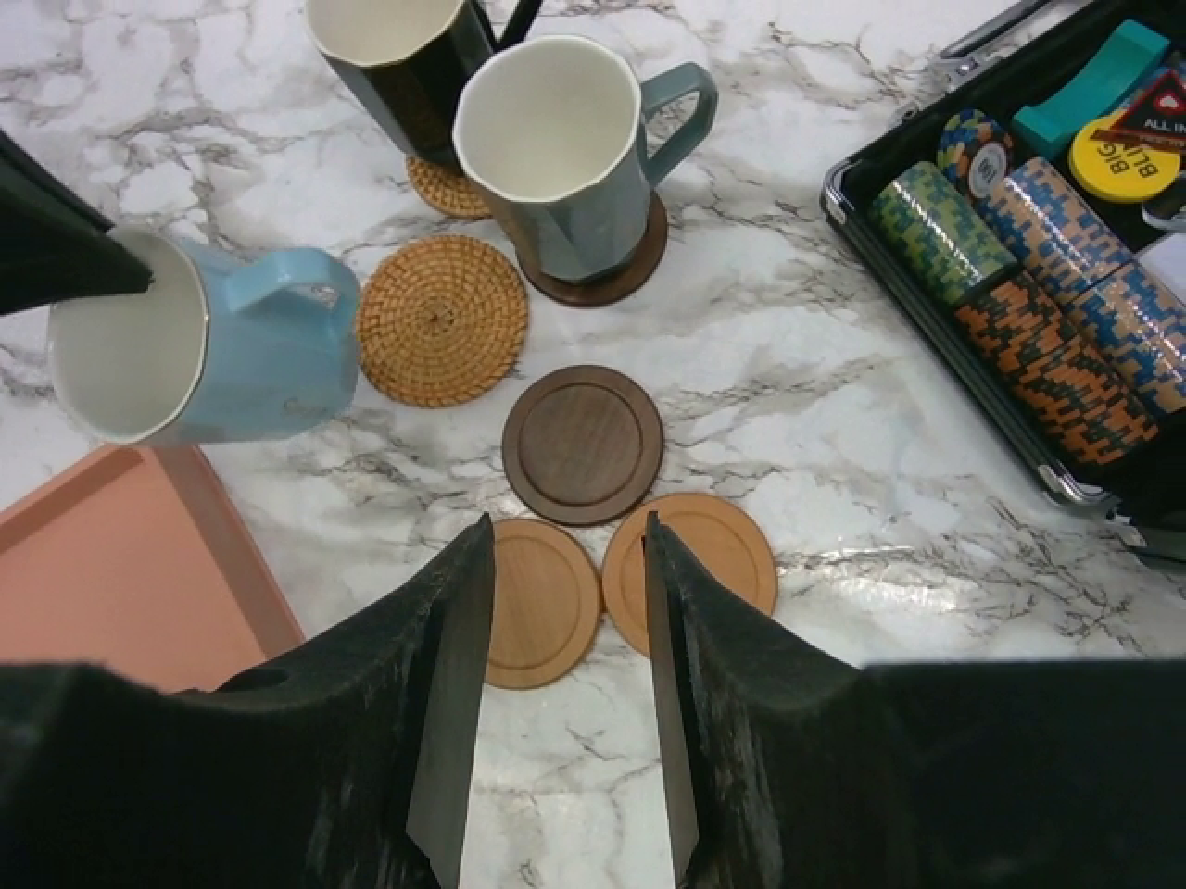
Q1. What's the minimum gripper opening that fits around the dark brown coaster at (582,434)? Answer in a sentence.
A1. It measures about 8.8 centimeters.

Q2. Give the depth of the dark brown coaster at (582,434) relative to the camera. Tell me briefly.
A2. Close to 40.0 centimeters.

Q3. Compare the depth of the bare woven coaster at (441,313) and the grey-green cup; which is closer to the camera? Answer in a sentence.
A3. That would be the grey-green cup.

